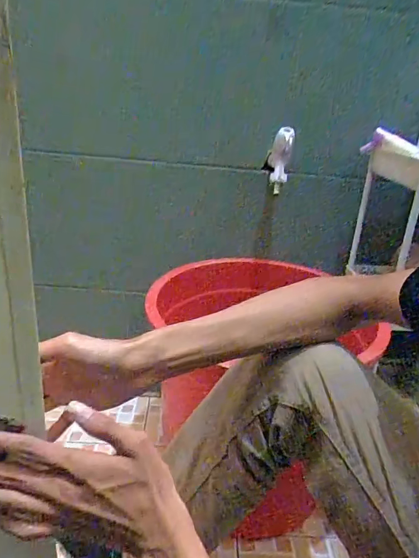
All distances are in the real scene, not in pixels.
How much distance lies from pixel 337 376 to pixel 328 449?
7.8 cm

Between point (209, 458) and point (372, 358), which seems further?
point (209, 458)

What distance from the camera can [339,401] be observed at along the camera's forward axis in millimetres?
466

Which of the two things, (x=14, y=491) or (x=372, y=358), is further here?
(x=372, y=358)

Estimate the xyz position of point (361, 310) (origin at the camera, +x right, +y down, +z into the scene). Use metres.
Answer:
(0.170, 0.035, 0.476)

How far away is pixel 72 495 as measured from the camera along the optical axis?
0.340m

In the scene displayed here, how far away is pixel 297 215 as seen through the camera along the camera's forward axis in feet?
3.030

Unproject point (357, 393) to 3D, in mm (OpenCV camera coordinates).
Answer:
(161, 125, 465)

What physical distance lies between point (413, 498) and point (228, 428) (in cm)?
21.7

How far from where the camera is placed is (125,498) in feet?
1.137

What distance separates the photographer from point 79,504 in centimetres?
33.9

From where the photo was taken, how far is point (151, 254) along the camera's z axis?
3.050ft

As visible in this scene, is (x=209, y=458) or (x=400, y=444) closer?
(x=400, y=444)

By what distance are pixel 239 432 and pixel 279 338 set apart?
0.463ft

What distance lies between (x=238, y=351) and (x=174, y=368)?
0.074 meters

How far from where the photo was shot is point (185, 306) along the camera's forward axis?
3.026 feet

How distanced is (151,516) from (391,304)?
1.056ft

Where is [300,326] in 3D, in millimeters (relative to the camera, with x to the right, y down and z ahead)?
(101, 53, 473)

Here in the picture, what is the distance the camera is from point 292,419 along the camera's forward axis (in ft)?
1.543

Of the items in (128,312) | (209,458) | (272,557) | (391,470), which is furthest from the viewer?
(128,312)

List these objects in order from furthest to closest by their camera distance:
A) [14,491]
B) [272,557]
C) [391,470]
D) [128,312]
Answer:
[128,312]
[272,557]
[391,470]
[14,491]

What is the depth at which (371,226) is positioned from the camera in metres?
0.902

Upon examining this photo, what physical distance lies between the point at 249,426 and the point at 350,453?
11.9cm
